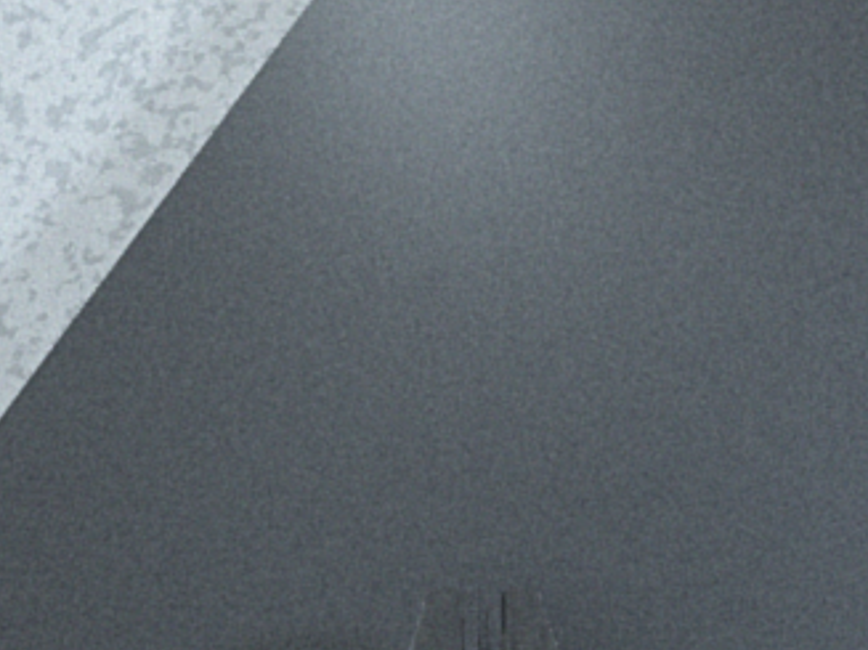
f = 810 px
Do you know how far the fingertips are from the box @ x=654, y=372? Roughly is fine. The gap from the gripper tips to the box @ x=654, y=372 is around 5 centimetres.
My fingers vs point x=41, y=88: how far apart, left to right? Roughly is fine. The left/right displacement of point x=41, y=88 relative to the tool tip is 12 centimetres to the left.
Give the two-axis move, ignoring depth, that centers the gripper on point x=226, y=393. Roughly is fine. The gripper is lined up with point x=226, y=393 once it moves 4 centimetres to the left and 2 centimetres up.
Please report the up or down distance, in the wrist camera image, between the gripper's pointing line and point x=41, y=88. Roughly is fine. In the tool frame, the up-or-down offset from the tool line to point x=41, y=88 is 8 centimetres up.
